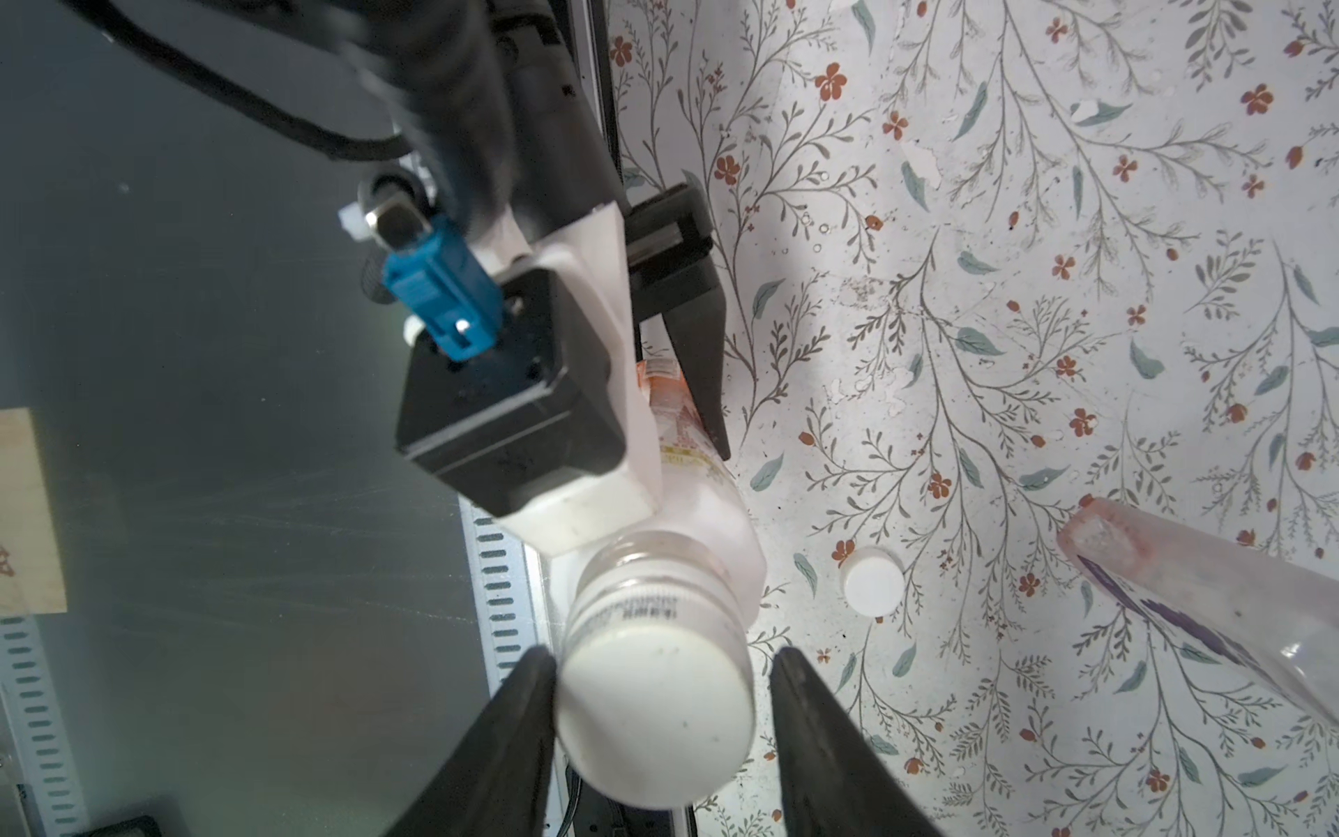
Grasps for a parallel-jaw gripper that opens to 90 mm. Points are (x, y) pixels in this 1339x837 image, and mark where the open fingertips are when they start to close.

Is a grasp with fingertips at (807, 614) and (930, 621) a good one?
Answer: No

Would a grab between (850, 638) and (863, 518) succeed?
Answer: Yes

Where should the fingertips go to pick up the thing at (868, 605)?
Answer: [[833, 608], [905, 550]]

